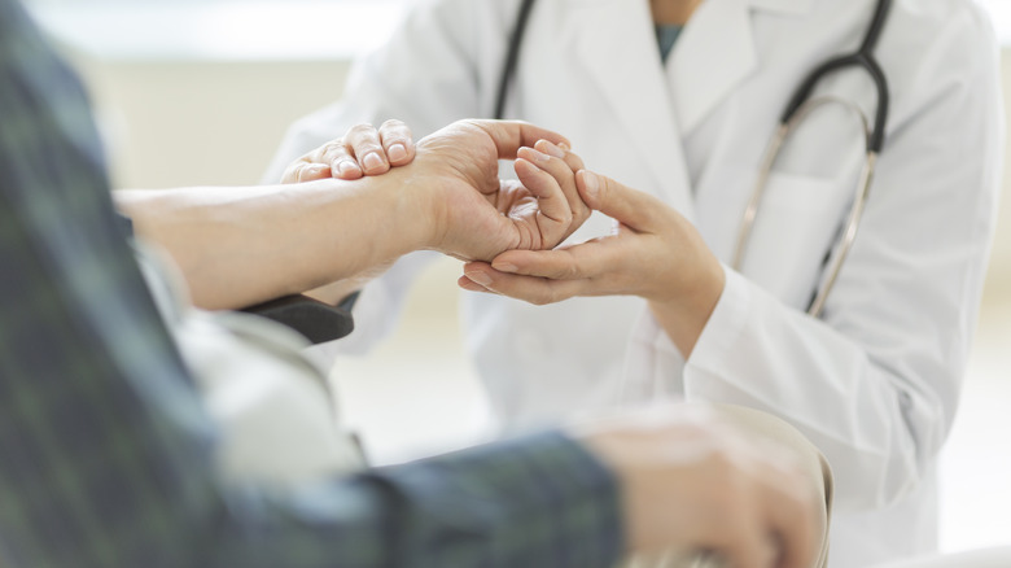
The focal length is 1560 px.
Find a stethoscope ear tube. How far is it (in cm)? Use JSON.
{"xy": [853, 210], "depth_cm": 113.5}
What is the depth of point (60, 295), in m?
0.635
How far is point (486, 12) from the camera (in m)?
1.269
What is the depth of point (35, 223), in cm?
63.4
